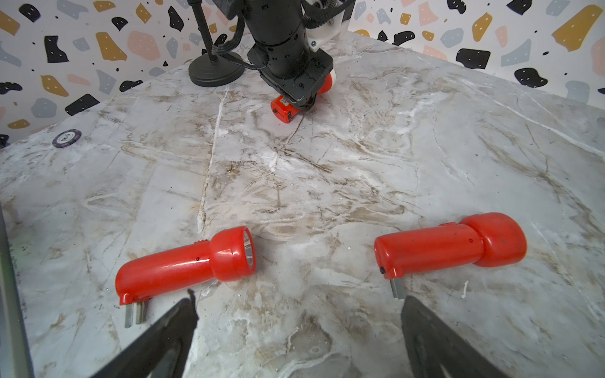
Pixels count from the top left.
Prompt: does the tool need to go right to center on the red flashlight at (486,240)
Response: Yes.

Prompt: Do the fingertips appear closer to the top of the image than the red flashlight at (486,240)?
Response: No.

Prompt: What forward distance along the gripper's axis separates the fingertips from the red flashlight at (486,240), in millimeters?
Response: I'd say 86 mm.

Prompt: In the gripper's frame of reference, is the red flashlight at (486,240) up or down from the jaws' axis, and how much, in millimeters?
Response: Move 34 mm down.

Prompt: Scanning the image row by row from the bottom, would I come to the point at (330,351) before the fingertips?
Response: Yes.

